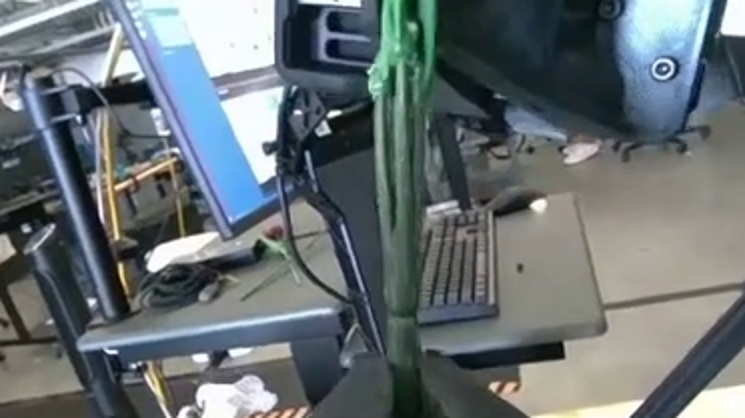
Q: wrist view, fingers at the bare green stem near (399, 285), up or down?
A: Up
